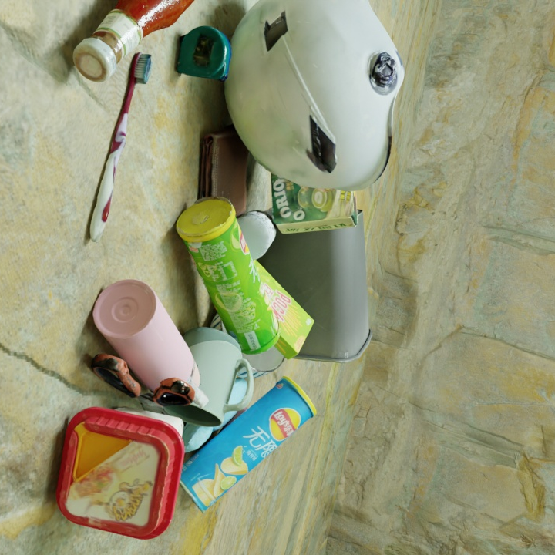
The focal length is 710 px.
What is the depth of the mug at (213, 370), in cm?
88.5
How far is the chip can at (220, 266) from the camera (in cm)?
88.4
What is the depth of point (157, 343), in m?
0.722
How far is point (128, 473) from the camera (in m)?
0.659
